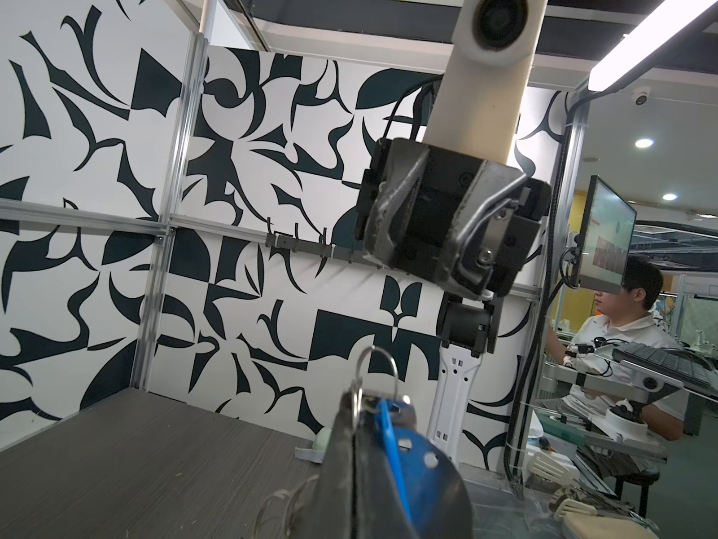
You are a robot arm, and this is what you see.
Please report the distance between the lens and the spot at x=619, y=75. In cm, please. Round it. About 58 cm.
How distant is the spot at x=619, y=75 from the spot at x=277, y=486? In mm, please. Approximately 1000 mm.
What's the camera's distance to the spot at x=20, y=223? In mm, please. It's about 527 mm away.
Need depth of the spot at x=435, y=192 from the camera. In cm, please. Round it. Around 17 cm.
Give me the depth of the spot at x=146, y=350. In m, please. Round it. Estimated at 0.85 m.
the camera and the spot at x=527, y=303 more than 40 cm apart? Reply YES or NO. YES
